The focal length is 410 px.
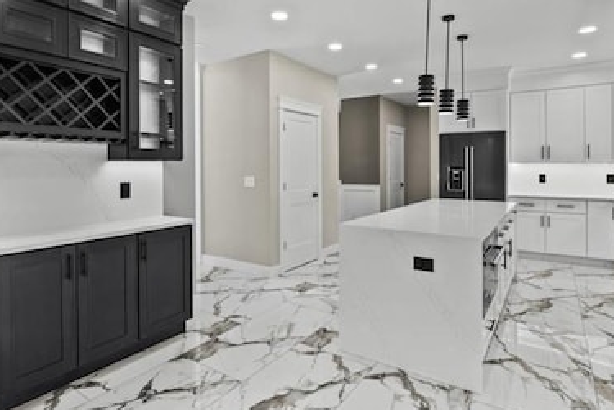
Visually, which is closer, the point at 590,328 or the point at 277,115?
the point at 590,328

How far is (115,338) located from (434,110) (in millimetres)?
7152

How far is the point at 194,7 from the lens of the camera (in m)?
3.43

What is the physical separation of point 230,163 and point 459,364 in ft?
11.5

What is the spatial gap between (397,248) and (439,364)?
0.70m

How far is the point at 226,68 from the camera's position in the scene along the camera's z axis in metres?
4.99

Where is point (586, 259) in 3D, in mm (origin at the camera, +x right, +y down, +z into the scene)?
(3584, 673, 5250)

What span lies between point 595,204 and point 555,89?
1.61 meters

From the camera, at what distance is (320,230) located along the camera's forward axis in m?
5.72

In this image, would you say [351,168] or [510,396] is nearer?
[510,396]

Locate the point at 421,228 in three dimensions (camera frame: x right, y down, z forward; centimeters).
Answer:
(72, 13, 258)

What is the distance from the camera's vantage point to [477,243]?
2.29 metres

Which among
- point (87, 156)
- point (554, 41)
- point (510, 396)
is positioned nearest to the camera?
point (510, 396)

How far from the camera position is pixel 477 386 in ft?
7.80

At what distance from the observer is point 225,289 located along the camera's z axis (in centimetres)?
442

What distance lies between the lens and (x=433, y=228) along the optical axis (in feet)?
8.42

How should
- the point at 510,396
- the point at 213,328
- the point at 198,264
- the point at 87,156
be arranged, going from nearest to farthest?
the point at 510,396 < the point at 87,156 < the point at 213,328 < the point at 198,264

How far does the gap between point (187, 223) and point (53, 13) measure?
1.59 meters

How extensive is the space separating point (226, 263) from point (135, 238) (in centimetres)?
248

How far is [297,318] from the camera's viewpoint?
140 inches

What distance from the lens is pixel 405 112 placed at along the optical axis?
855cm

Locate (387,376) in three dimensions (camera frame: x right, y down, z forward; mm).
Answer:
(489, 1016, 2592)
